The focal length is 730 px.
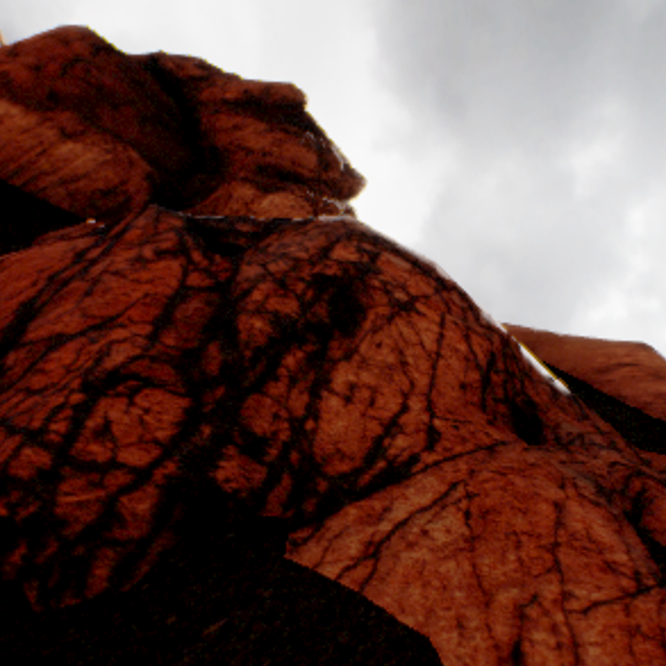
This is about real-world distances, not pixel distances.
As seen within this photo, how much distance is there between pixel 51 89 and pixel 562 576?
68.0 feet

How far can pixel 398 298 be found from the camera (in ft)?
21.8

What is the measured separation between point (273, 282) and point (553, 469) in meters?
2.82

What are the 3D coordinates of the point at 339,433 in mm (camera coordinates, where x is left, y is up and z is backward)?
(-74, -800, -5706)

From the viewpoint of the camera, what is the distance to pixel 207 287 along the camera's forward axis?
644cm

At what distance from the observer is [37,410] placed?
534cm

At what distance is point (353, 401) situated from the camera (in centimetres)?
588

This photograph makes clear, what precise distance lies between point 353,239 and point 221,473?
3.00m

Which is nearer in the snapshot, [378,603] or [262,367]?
[378,603]

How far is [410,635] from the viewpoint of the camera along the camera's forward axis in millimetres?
4294

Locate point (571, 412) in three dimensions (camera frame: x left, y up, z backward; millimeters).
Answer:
(-2382, -793, -6931)

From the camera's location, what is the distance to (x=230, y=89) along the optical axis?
2329 centimetres

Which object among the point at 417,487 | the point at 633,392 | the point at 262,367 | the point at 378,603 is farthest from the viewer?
the point at 633,392

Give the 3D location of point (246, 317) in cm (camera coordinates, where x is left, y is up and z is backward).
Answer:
(65, 10, -607)

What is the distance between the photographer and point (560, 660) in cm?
401

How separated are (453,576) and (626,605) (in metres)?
1.15

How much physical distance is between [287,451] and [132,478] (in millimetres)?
1083

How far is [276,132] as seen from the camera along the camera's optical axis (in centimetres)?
2259

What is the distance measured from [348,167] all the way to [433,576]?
20310 mm

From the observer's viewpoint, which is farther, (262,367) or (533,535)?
(262,367)

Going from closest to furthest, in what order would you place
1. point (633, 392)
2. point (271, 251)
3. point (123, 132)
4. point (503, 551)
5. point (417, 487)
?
1. point (503, 551)
2. point (417, 487)
3. point (271, 251)
4. point (633, 392)
5. point (123, 132)

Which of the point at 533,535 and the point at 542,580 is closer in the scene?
the point at 542,580

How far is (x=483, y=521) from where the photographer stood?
16.6 feet
